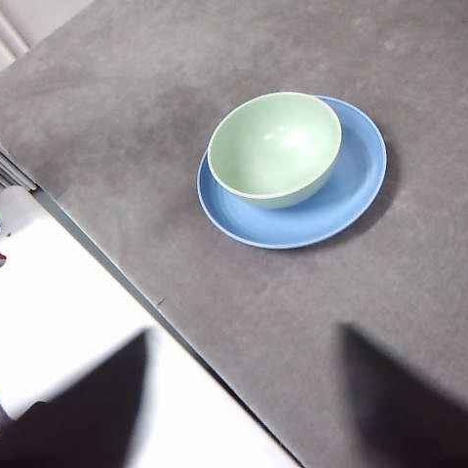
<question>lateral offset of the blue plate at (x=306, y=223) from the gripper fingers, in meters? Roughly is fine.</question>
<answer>0.06 meters to the right</answer>
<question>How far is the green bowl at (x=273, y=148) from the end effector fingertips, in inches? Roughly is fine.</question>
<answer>15 inches</answer>
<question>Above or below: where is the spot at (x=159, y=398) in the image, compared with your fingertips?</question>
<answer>below</answer>
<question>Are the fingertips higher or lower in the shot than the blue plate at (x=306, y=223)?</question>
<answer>lower</answer>
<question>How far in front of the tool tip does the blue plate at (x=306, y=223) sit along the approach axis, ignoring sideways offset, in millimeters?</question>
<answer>309 millimeters</answer>
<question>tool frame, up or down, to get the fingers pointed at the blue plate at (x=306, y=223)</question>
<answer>down</answer>
